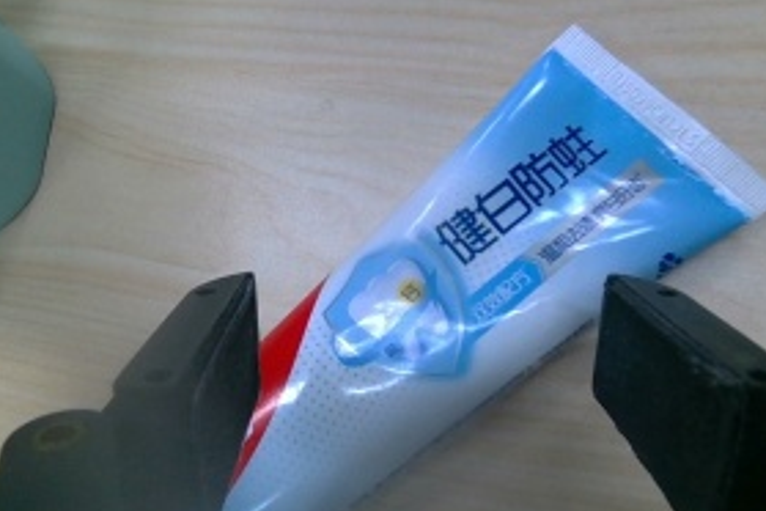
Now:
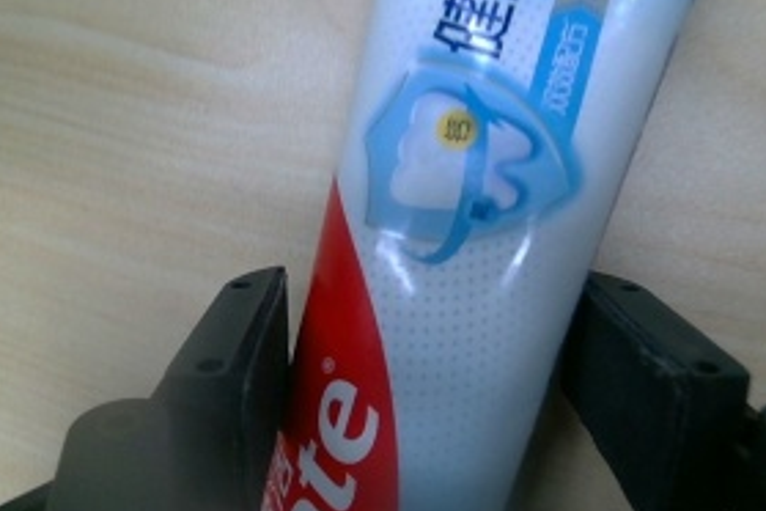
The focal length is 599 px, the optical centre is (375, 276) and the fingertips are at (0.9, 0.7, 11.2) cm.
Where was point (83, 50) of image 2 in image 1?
[110, 268]
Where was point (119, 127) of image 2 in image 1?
[135, 321]
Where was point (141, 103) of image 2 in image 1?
[148, 302]
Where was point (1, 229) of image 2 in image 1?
[48, 404]
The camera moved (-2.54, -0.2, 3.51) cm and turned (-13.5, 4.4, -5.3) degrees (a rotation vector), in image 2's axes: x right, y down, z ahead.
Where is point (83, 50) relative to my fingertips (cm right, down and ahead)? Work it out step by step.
In image 1: (110, 268)
Lens distortion: small
Without the rotation = (110, 268) rotated by (13.5, -4.4, 5.3) degrees = (50, 92)
Shift in y = 92 - 50 = 42 px
Pixels from centre = 92 - 276 = -184 px
Depth = (focal length · move down - pixels from centre · move ahead) / shift = (599 · (-0.2) - (-184) · 3.51) / 42 = (-119.8 - (-645.84)) / 42 = 526.04 / 42 = 12.5 cm
Right of the camera = (x - centre x) · depth / focal length = (83 - 375) · 12.5 / 599 = -6.1 cm
Down from the camera = (y - centre y) · depth / focal length = (50 - 276) · 12.5 / 599 = -4.7 cm
Offset = (right, down, depth) - fingertips = (-6.1, -4.7, 12.5) - (0.9, 0.7, 11.2) = (-7.0, -5.4, 1.3) cm
Between the fingers? no
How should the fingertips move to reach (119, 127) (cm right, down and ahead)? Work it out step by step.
In image 1: (135, 321)
Lens distortion: small
Without the rotation = (135, 321) rotated by (13.5, -4.4, 5.3) degrees = (79, 152)
Shift in x = 79 - 119 = -40 px
Pixels from centre = 79 - 375 = -296 px
Depth = (focal length · move right - pixels from centre · move ahead) / shift = (599 · (-2.54) - (-296) · 3.51) / (-40) = (-1521.46 - (-1038.96)) / (-40) = -482.5 / (-40) = 12.1 cm
Right of the camera = (x - centre x) · depth / focal length = (119 - 375) · 12.1 / 599 = -5.2 cm
Down from the camera = (y - centre y) · depth / focal length = (127 - 276) · 12.1 / 599 = -3.0 cm
Offset = (right, down, depth) - fingertips = (-5.2, -3.0, 12.1) - (0.9, 0.7, 11.2) = (-6.1, -3.7, 0.9) cm
Between the fingers? no
